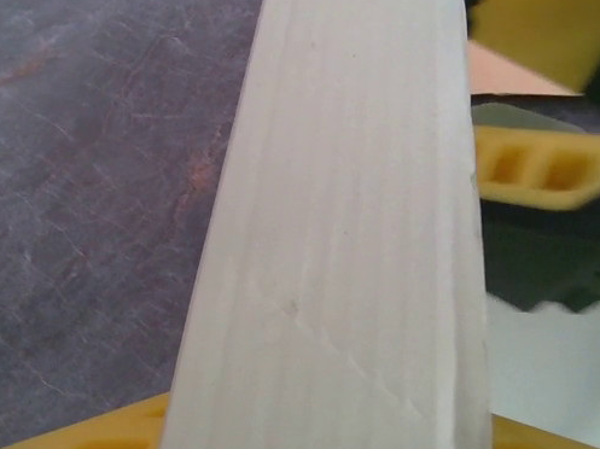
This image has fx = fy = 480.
### Find the distance between pixel (23, 69) and the camera. I need it in cm.
Around 22.8 centimeters.

### Find the distance between pixel (255, 210) and the camera. I need it in cm.
Around 6.6 centimeters.

### Find the distance between pixel (33, 442) and the camera. I need it in cm.
Around 6.7 centimeters.

### Find the distance between pixel (262, 54) and the camera. I need it in cm.
Around 8.0 centimeters.

### Find the distance between pixel (554, 12) and the camera. I need it in cm.
Around 14.0 centimeters.

### Find the distance between pixel (120, 264) and the camera. I need it in cm.
Around 19.9 centimeters.

### What distance separates pixel (33, 442) from pixel (23, 69) in cm?
Around 21.5 centimeters.

### Say the depth of pixel (351, 98). I need it in cm.
Around 7.4 centimeters.

